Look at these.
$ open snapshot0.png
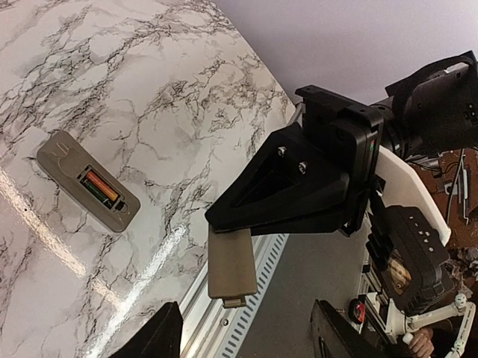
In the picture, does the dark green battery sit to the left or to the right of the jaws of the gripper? left
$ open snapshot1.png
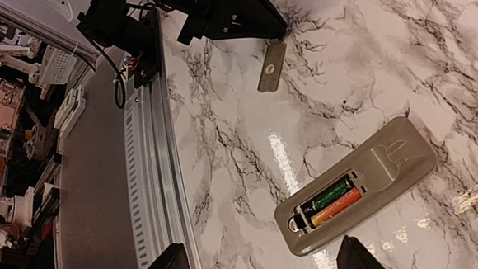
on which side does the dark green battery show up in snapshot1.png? right
